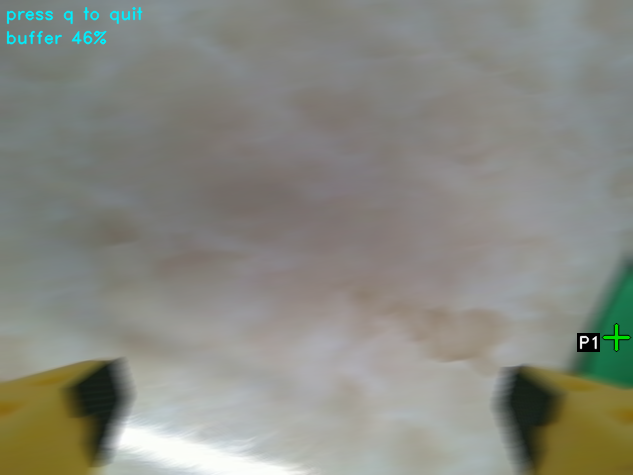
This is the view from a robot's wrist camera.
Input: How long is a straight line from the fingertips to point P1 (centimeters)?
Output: About 17.1 cm.
